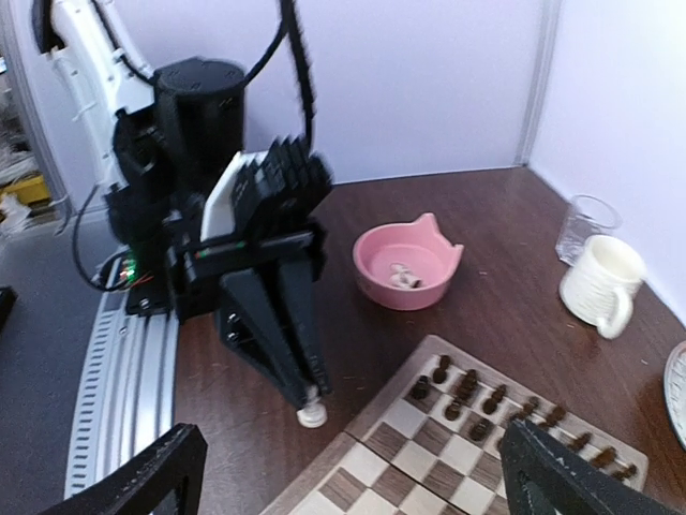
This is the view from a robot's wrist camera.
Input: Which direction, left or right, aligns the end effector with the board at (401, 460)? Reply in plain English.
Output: In this image, the board at (401, 460) sits on the gripper's right.
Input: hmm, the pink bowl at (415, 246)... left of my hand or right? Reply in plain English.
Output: To bring the tool in line with the pink bowl at (415, 246), nudge it right.
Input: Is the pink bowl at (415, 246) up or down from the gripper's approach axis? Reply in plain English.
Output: To aim directly at the pink bowl at (415, 246), the end effector must shift, in its own frame, down.
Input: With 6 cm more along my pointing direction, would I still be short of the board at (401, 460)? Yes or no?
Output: Yes
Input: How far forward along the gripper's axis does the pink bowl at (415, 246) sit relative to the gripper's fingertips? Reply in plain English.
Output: Only counting the approach direction, the pink bowl at (415, 246) is forward of the fingertip plane by 40.9 cm.
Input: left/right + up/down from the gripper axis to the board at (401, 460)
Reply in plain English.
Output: In the gripper's own frame, pointing the fingers straight at the board at (401, 460) calls for a shift of 4.3 cm to the right and 18.5 cm down.
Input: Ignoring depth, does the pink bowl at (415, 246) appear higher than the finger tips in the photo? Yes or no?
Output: Yes.
